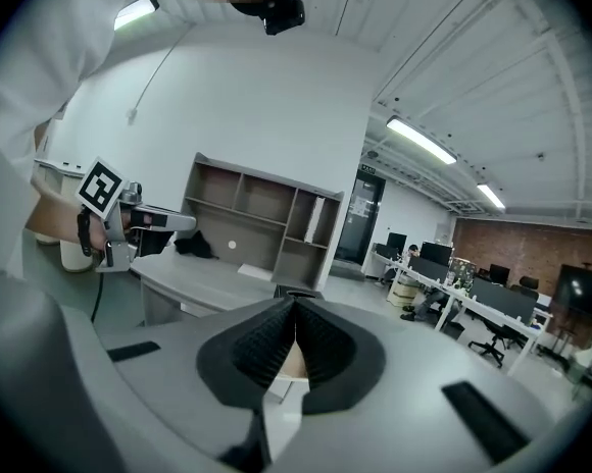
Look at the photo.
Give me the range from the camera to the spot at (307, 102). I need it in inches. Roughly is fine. 32 in
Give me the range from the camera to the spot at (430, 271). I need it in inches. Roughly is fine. 77 in
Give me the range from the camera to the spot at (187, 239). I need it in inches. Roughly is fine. 34 in
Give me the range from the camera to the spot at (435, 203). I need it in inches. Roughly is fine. 149 in
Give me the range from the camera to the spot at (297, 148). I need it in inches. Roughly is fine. 35 in
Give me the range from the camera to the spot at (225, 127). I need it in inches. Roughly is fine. 32 in
